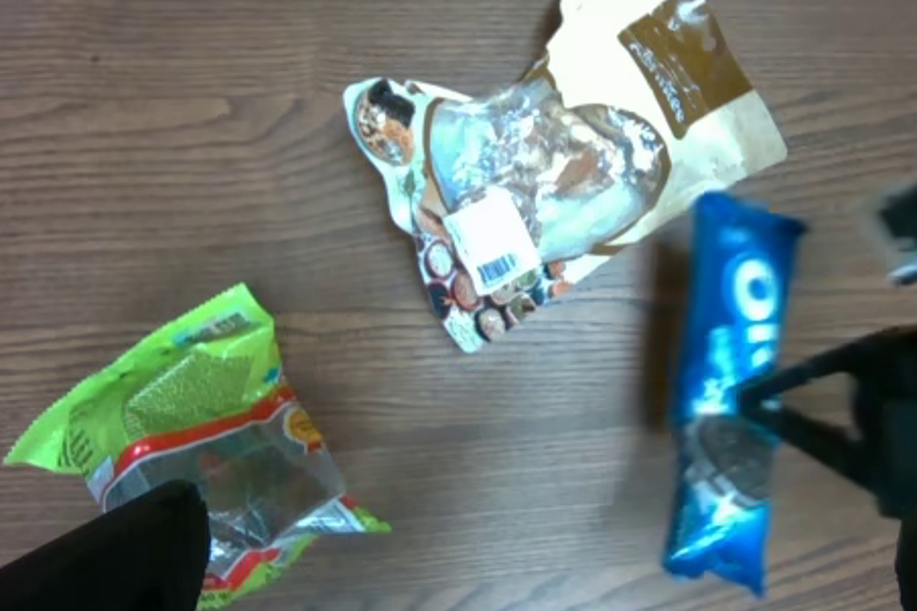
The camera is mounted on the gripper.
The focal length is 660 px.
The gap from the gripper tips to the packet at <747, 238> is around 25.8 cm.
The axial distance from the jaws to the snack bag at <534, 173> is 26.4 cm.
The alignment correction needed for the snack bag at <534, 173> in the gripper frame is 0.5 cm to the left and 2.5 cm down.
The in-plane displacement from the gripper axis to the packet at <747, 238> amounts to 10.0 cm to the right and 4.9 cm down.
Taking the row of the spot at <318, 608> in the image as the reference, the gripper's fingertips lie above it.
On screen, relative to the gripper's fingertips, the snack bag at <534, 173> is higher.
